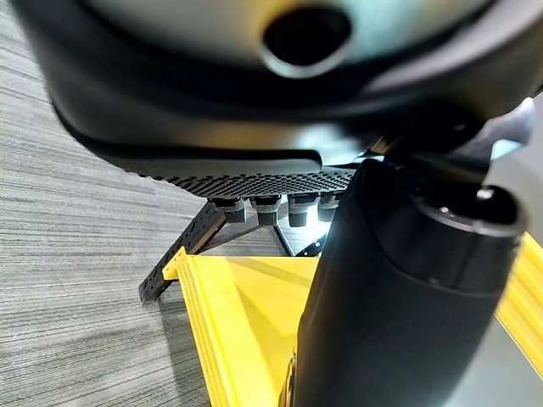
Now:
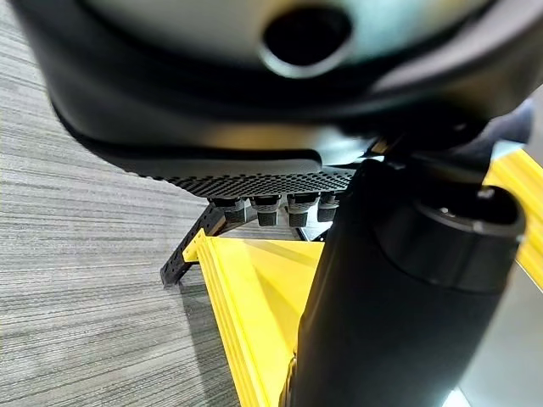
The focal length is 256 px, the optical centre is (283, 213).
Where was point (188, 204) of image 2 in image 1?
[171, 217]
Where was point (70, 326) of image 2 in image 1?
[41, 348]
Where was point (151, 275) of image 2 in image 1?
[129, 291]
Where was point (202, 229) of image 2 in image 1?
[183, 247]
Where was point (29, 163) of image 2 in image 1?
[2, 174]
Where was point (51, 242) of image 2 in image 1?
[23, 259]
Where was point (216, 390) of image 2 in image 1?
out of view
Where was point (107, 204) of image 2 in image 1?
[84, 218]
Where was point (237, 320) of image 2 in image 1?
[217, 343]
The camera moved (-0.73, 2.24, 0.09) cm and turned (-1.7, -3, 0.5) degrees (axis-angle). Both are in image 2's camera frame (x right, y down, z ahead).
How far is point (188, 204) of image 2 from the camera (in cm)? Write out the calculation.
Same point in image 1: (171, 217)
Lens distortion: small
Without the rotation = (171, 217) rotated by (1.7, 3, -0.5) degrees = (187, 210)
Parallax in y = 210 - 204 = 6 px, too small to triangulate
Estimated depth ~ 101.4 cm
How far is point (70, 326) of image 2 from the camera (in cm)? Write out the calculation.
Same point in image 1: (41, 348)
Lens distortion: small
Without the rotation = (41, 348) rotated by (1.7, 3, -0.5) degrees = (69, 335)
Parallax in y = 335 - 326 = 9 px, too small to triangulate
Estimated depth ~ 56.5 cm
